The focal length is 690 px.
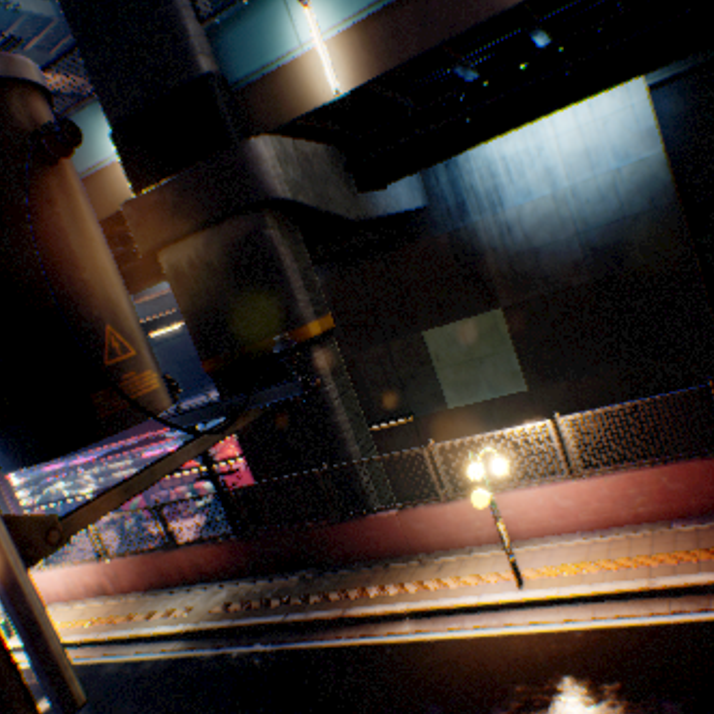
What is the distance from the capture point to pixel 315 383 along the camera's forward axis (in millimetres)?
4416

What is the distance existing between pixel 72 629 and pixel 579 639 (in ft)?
42.4

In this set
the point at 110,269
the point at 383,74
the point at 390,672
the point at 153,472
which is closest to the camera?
the point at 110,269

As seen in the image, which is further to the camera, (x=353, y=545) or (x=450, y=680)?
(x=353, y=545)

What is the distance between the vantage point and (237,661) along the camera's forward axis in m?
12.8

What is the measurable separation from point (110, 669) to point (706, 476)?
12.4 m

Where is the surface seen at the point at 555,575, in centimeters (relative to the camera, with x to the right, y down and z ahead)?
(333, 366, 1134)

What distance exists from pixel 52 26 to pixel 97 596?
1358 inches

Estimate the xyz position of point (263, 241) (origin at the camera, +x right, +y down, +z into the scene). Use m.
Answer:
(-2.07, -2.54, 15.43)

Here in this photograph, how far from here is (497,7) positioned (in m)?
12.9

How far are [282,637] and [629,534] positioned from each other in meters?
6.70

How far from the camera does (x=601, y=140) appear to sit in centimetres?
2079

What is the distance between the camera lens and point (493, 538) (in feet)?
43.2

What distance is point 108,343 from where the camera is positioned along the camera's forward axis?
115 inches

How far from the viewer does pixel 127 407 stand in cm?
294

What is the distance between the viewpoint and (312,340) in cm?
1581

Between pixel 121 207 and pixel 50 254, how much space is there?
49.0ft

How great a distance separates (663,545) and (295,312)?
8.83 metres

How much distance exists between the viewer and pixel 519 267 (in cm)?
2275

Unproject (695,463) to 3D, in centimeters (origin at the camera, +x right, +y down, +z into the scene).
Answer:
(561, 177, 1128)

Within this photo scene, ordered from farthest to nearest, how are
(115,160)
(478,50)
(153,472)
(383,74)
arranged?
(115,160)
(478,50)
(383,74)
(153,472)

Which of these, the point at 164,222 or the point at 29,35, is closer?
the point at 164,222

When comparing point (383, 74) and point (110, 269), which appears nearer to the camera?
point (110, 269)
